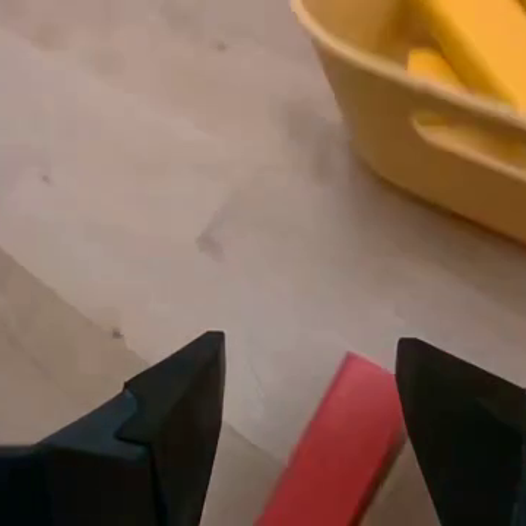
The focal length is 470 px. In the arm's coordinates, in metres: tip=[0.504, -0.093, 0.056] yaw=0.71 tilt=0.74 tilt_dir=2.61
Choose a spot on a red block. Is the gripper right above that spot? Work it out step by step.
Red block: pixel (341, 436)
Spot straight below the gripper: (339, 368)
Offset right in the picture ~ 0.000 m
Offset up in the picture ~ -0.020 m
Picture right, in the arm's axes = (cos(yaw), sin(yaw)) = (cos(0.71), sin(0.71)) = (0.758, 0.652)
Picture up, in the arm's axes = (-sin(yaw), cos(yaw)) = (-0.652, 0.758)
Move = offset right * picture right + offset up * picture up = 0.000 * (0.758, 0.652) + (-0.020) * (-0.652, 0.758) = (0.013, -0.015) m
New position = tip + move = (0.504, -0.093) + (0.013, -0.015) = (0.517, -0.108) m
Length of the move = sqrt(0.013**2 + (-0.015)**2) = 0.01985 m
Lined up (within 0.02 m)? 0.01985 < 0.02, so yes
